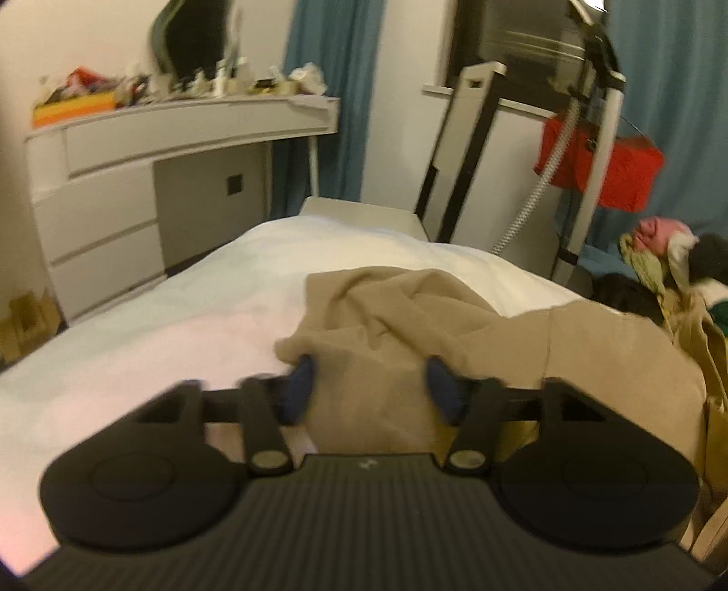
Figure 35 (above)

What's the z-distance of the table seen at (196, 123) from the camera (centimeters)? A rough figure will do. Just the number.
82
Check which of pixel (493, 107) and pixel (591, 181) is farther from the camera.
pixel (493, 107)
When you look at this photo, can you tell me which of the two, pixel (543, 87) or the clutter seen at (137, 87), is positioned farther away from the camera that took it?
pixel (543, 87)
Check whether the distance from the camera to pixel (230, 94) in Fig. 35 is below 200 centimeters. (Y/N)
Y
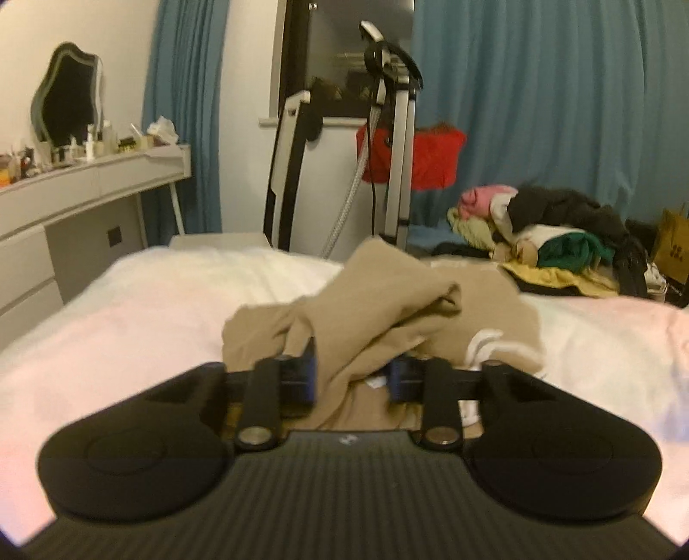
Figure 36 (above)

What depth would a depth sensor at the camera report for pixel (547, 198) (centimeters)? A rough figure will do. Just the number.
87
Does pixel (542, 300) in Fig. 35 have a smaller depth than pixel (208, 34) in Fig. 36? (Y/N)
Y
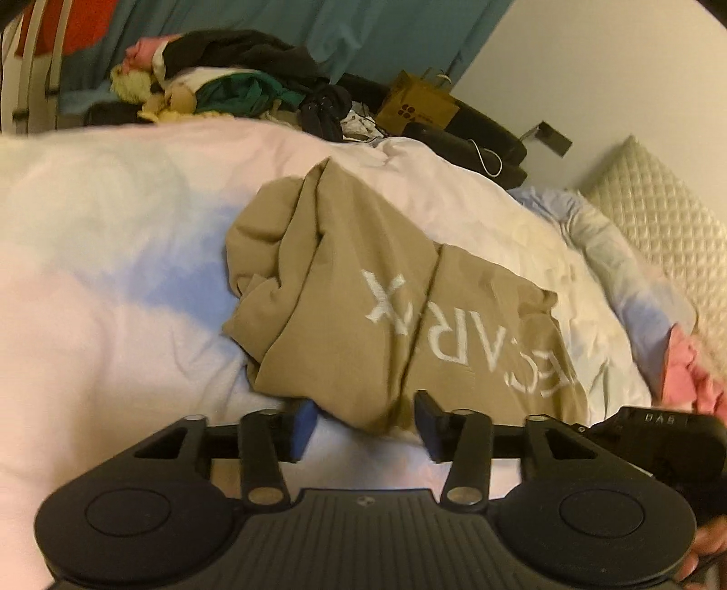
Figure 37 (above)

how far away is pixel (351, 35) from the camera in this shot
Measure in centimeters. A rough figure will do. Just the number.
105
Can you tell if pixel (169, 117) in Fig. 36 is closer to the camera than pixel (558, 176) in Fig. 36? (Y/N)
N
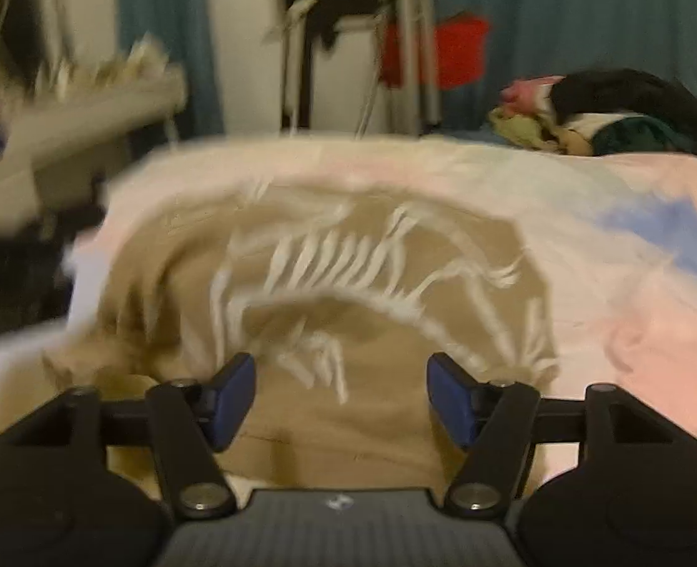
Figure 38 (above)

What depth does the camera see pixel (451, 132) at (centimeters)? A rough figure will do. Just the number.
143
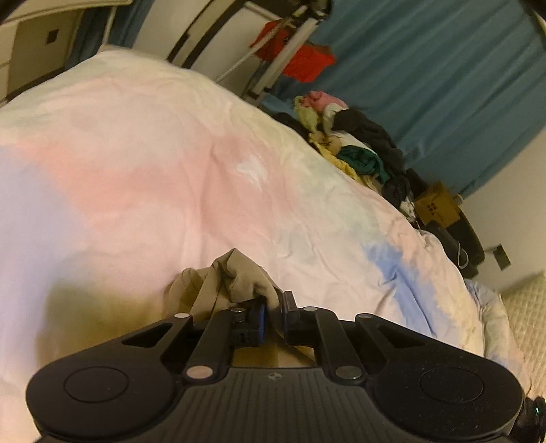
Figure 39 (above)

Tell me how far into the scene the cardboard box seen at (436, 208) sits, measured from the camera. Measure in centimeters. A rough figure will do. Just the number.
150
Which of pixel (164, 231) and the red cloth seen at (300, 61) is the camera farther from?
red cloth seen at (300, 61)
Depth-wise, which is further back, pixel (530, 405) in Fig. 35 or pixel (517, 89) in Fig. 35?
pixel (517, 89) in Fig. 35
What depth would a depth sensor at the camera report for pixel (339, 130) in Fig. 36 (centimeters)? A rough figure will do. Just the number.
142
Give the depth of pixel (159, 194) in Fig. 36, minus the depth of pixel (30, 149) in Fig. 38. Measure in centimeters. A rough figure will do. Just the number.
48
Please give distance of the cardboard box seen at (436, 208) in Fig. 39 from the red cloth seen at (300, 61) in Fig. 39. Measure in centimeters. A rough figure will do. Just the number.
130
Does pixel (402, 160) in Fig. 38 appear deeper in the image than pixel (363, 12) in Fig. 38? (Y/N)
N
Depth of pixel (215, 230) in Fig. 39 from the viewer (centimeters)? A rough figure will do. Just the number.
27
